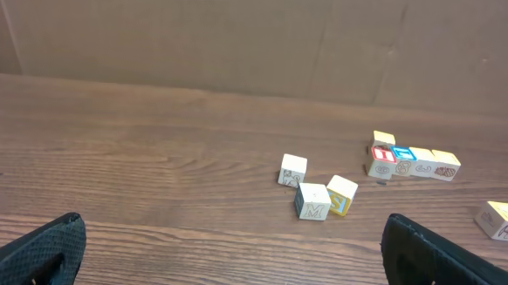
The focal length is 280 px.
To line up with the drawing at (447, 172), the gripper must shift right.
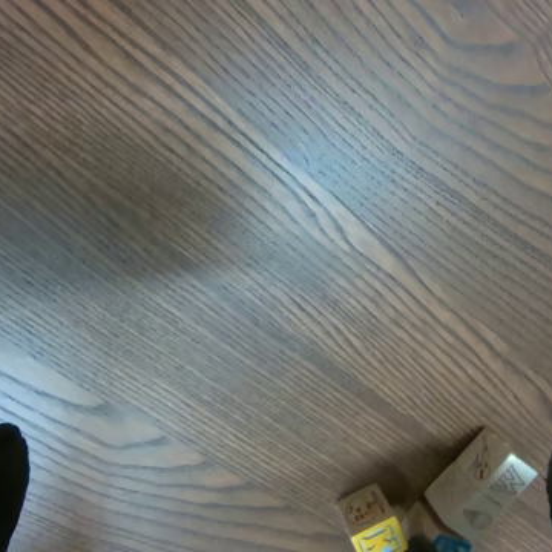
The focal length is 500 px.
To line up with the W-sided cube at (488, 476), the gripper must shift right.
